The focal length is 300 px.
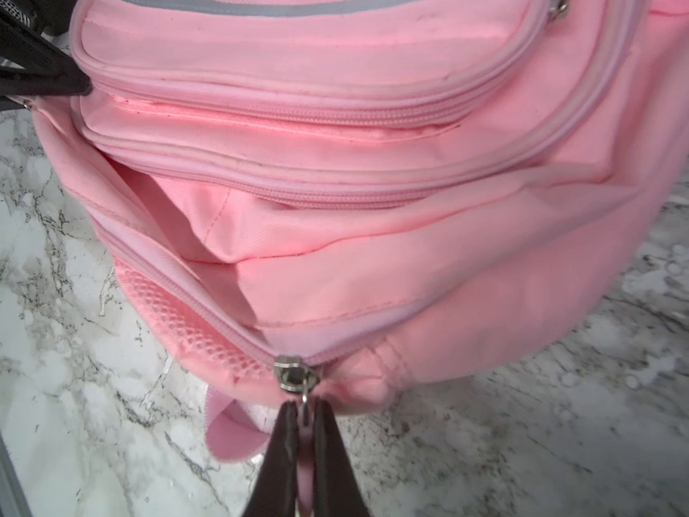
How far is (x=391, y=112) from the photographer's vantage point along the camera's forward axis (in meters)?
0.105

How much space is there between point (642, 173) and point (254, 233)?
14.0 centimetres

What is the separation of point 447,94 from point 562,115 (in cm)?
4.3

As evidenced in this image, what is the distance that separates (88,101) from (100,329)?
12.5 centimetres

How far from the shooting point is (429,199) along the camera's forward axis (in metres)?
0.105

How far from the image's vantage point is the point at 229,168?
0.364ft

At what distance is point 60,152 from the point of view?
125 mm

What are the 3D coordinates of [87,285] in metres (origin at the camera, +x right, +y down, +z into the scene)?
(-0.175, 0.017, 0.187)

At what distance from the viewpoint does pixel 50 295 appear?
190 mm

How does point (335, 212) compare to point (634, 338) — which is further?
point (634, 338)

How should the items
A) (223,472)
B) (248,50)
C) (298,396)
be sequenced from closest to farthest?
(298,396) < (248,50) < (223,472)

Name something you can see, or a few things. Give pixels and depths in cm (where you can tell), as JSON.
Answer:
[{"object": "silver slider", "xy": [293, 370]}, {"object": "main zipper", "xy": [213, 309], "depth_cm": 10.4}]

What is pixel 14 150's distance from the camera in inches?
9.68

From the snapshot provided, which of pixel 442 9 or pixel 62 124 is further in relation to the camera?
pixel 62 124

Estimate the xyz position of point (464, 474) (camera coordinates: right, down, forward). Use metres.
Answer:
(0.047, 0.080, 0.129)

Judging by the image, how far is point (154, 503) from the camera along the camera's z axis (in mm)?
142

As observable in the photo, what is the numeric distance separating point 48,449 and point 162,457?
3.12 inches

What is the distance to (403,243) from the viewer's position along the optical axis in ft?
0.332
